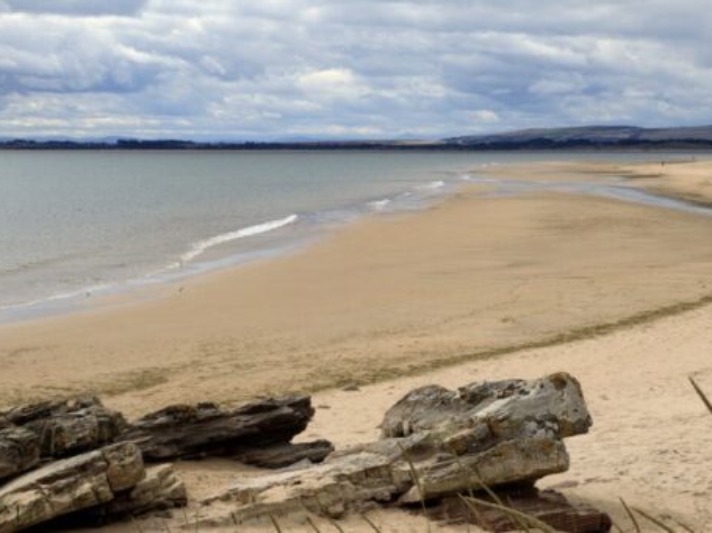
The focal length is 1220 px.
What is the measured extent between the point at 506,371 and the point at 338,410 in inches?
107

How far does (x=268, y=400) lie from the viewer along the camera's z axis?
9367 mm

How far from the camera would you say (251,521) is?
730cm

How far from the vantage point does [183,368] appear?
15540 mm

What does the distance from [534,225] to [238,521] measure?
31.9m

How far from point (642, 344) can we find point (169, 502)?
905 centimetres

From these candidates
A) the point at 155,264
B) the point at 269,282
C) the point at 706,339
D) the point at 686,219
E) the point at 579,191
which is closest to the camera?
the point at 706,339

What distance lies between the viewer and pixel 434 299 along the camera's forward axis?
21.2 metres

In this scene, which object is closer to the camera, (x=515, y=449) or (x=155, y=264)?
(x=515, y=449)

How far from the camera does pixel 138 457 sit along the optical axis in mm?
7343

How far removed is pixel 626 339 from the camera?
1590 centimetres

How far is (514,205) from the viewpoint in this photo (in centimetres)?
4996

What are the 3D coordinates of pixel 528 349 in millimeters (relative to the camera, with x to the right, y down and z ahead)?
(2258, 1088, 16008)

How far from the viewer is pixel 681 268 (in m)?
25.2

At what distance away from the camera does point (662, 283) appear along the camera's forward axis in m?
22.4

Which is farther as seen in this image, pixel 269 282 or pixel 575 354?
pixel 269 282

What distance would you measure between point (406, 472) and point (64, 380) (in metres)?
8.32

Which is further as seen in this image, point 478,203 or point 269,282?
point 478,203

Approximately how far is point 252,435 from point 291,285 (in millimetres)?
15268

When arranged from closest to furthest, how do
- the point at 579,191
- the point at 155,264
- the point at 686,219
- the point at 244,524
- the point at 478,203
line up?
the point at 244,524, the point at 155,264, the point at 686,219, the point at 478,203, the point at 579,191

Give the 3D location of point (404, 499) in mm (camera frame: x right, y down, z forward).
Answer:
(302, 1449, 7591)

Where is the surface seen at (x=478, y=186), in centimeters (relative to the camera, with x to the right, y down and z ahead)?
(719, -470, 7186)

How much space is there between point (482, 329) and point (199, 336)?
13.7ft
